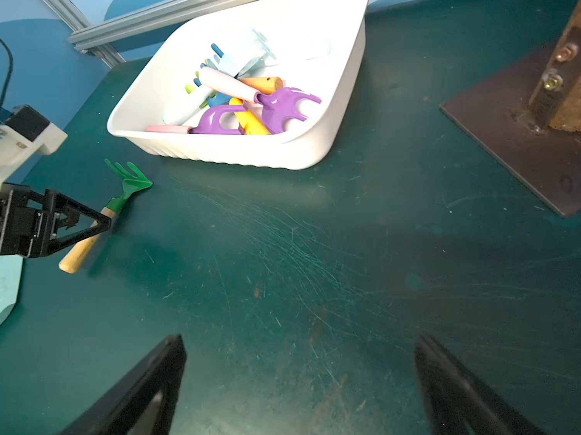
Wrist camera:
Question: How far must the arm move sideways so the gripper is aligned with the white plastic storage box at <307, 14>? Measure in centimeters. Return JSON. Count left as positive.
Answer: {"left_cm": -2}

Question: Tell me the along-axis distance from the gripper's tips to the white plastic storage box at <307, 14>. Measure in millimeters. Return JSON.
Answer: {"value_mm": 393}

